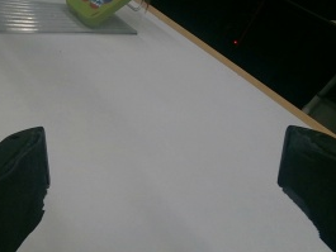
Estimate the distance from the camera to the surface at [298, 130]. Measure in centimetres. No need to be exact. Answer in JSON. -> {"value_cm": 9}
What's nearer the camera in this picture, the surface at [240, 15] or the surface at [70, 208]? Answer in JSON. -> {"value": "surface at [70, 208]"}
how far away is the surface at [117, 194] from the surface at [151, 221]
Measure in centimetres. No need to be exact. Answer in JSON. -> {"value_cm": 3}
Depth of the surface at [161, 56] from the viewer (centimetres)? No need to be exact. Answer in JSON. -> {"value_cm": 41}
Please tell me whether the surface at [222, 58] or the surface at [117, 194] is farther from the camera. Answer in JSON. -> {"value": "surface at [222, 58]"}
In this picture, how far from the camera is the surface at [151, 221] (centimetres)? No need to be exact. Answer in JSON. -> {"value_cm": 19}
Q: distance between the surface at [70, 208] and the surface at [298, 130] (centimetres)? No need to be exact. Answer in JSON. -> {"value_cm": 14}
